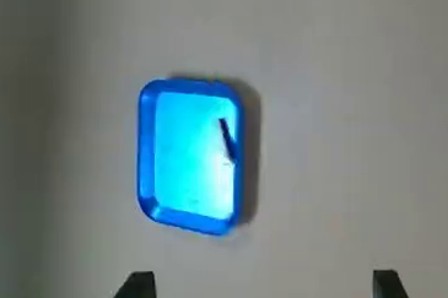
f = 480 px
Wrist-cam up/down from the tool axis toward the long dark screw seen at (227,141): up
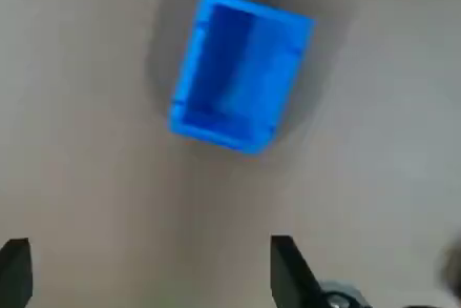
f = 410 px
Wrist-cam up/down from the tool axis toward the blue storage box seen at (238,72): up
